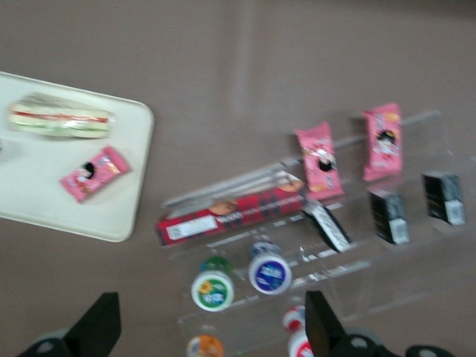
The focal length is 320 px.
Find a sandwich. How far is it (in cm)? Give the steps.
Pixel: (61, 118)
Edge pixels: (9, 108), (110, 126)
Size in pixels = √((110 - 9)² + (126 - 108)²) = 103 px
True size ≈ 17.8 cm
Depth = focal length · true size / size in pixels = 320 · 17.8 / 103 = 55.3 cm
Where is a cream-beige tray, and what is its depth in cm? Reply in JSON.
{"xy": [18, 194], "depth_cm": 60.0}
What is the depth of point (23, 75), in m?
0.579
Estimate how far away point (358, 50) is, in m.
0.566
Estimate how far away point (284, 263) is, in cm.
42.8
